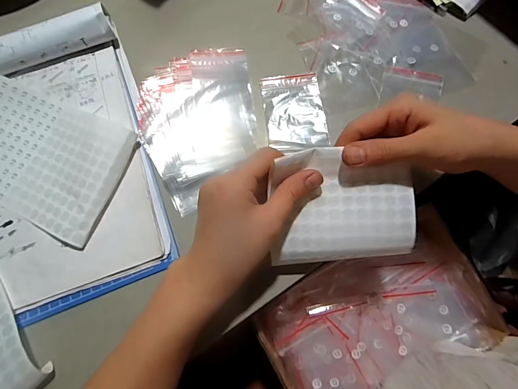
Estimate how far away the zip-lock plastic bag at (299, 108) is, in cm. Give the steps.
Opposite edges: (288, 75), (300, 150)
Actual size ≈ 8.8 cm
Apparent size = √((300 - 288)² + (150 - 75)²) = 76 px
Focal length ≈ 330 px
Distance = focal length × actual size / apparent size = 330 × 8.8 / 76 = 38.2 cm
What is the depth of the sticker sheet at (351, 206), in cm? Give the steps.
Opposite edges: (269, 199), (414, 199)
Actual size ≈ 12.4 cm
Apparent size = 414 - 269 = 145 px
Distance = focal length × actual size / apparent size = 330 × 12.4 / 145 = 28.2 cm
